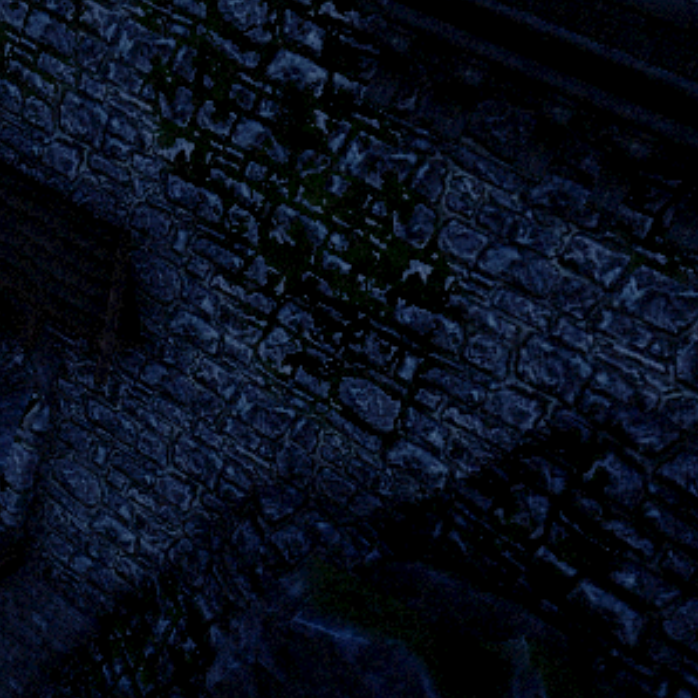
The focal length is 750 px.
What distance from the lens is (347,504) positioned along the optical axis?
9780 millimetres

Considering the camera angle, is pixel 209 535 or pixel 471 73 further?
pixel 209 535

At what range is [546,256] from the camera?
857 cm

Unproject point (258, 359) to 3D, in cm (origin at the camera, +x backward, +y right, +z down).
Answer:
(-991, -122, 17)

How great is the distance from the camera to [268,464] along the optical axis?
33.1 ft

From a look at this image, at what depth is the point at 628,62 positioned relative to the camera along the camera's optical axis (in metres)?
7.50

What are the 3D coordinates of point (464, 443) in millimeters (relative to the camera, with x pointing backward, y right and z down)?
(-9159, 1382, 1187)

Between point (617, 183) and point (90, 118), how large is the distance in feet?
22.3

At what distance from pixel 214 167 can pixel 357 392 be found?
342 centimetres

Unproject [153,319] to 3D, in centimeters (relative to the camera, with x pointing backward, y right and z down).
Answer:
(-1035, -276, -38)

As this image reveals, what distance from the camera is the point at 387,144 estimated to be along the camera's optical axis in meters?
8.96

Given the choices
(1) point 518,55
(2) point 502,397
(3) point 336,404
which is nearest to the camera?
(1) point 518,55

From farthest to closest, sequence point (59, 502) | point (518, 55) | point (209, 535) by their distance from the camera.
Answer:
point (59, 502) > point (209, 535) > point (518, 55)

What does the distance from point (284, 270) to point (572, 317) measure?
3.53 meters

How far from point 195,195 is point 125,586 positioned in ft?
19.8

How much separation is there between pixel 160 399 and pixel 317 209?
11.6ft

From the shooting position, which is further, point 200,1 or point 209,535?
point 209,535

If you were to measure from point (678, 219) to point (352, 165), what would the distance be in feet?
11.9

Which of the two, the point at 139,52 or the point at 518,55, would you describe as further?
the point at 139,52

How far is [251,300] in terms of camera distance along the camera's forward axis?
9.82 m

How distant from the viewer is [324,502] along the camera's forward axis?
9878mm

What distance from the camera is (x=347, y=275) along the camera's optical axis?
9342 mm

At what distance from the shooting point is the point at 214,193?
32.1 feet
